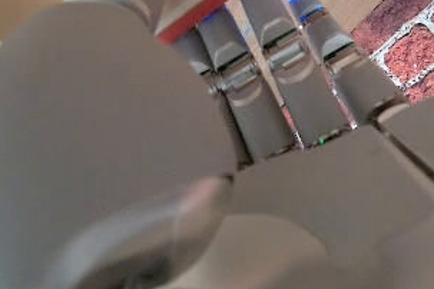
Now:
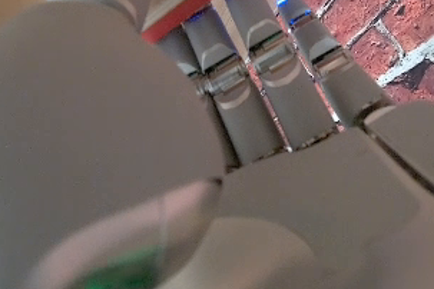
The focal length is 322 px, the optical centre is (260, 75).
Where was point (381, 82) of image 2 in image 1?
hidden
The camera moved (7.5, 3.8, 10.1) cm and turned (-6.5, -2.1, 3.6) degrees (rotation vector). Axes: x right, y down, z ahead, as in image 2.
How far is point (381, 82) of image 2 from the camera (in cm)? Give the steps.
Same point in image 1: hidden, so can't triangulate
Depth ≈ 48.7 cm
